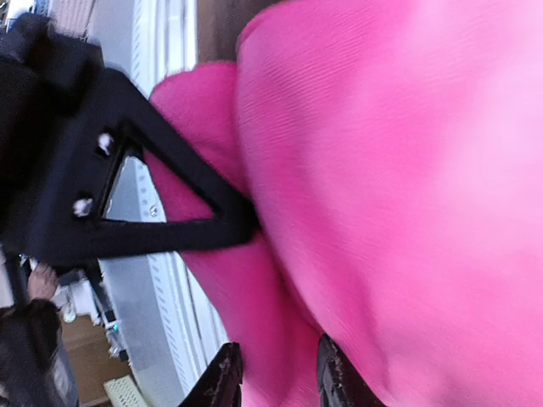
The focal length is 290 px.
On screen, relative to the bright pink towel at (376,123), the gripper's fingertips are lower.
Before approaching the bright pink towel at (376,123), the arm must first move 2.5 cm right and 7.7 cm up.
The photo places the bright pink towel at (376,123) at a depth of 7.2 cm.
